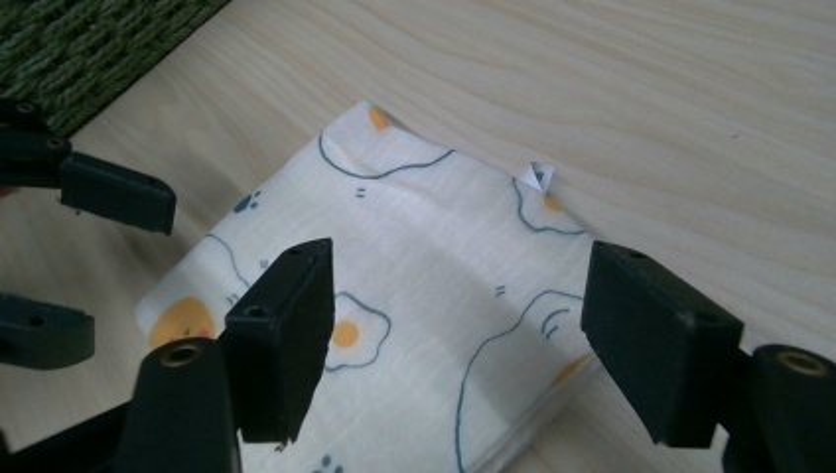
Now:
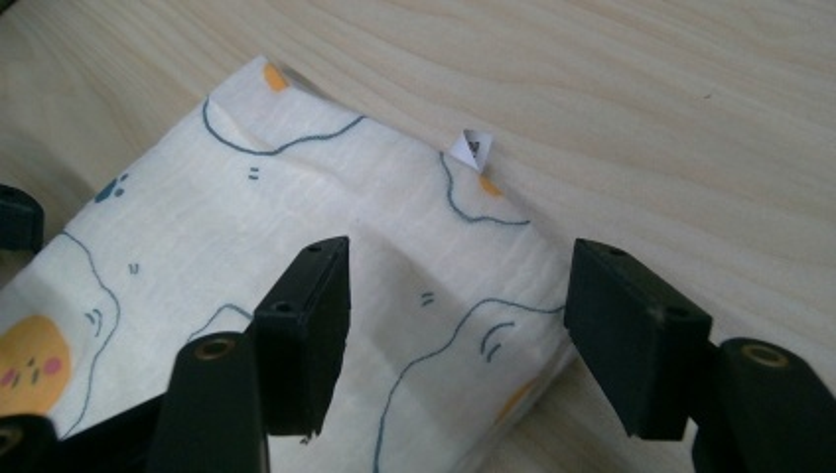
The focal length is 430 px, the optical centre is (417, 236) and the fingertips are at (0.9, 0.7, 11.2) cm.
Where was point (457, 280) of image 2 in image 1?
[524, 276]
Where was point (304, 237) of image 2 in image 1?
[404, 242]
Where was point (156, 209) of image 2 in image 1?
[283, 219]
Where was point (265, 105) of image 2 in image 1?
[372, 140]
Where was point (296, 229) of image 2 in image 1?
[397, 236]
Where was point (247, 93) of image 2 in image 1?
[356, 130]
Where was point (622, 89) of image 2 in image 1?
[660, 129]
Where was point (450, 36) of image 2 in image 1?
[516, 85]
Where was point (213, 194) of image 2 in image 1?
[328, 208]
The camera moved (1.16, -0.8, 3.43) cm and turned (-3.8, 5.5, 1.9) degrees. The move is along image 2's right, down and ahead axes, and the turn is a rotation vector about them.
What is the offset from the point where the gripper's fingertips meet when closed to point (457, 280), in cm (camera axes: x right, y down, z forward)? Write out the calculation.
In image 1: (524, 276)
Lens distortion: small
Corrected for the turn = (524, 276) rotated by (3.8, -5.5, -1.9) degrees = (482, 244)
Shift in y = 244 − 280 = -36 px
Pixels from centre = 244 − 236 = 8 px
Depth = (focal length × move down − pixels from centre × move ahead) ÷ shift = (430 × (-0.8) − 8 × 3.43) ÷ (-36) = (-344 − 27.44) ÷ (-36) = -371.44 ÷ (-36) = 10.3 cm
Right of the camera = (x − centre x) × depth ÷ focal length = (457 − 417) × 10.3 ÷ 430 = 1.0 cm
Down from the camera = (y − centre y) × depth ÷ focal length = (280 − 236) × 10.3 ÷ 430 = 1.1 cm
From the fingertips = (right, down, depth) − fingertips = (1.0, 1.1, 10.3) − (0.9, 0.7, 11.2) = (0.1, 0.4, -0.9) cm
Would closing now pinch that exact spot? yes
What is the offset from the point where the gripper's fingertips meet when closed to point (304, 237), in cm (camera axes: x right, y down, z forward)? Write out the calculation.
In image 1: (404, 242)
Lens distortion: small
Corrected for the turn = (404, 242) rotated by (3.8, -5.5, -1.9) degrees = (362, 215)
Shift in x = 362 − 304 = 58 px
Pixels from centre = 362 − 417 = -55 px
Depth = (focal length × move right − pixels from centre × move ahead) ÷ shift = (430 × 1.16 − (-55) × 3.43) ÷ 58 = (498.8 − (-188.65)) ÷ 58 = 687.45 ÷ 58 = 11.9 cm
Right of the camera = (x − centre x) × depth ÷ focal length = (304 − 417) × 11.9 ÷ 430 = -3.1 cm
Down from the camera = (y − centre y) × depth ÷ focal length = (237 − 236) × 11.9 ÷ 430 = 0.0 cm
From the fingertips = (right, down, depth) − fingertips = (-3.1, 0.0, 11.9) − (0.9, 0.7, 11.2) = (-4.0, -0.7, 0.7) cm
Would closing now pinch that exact spot? maybe
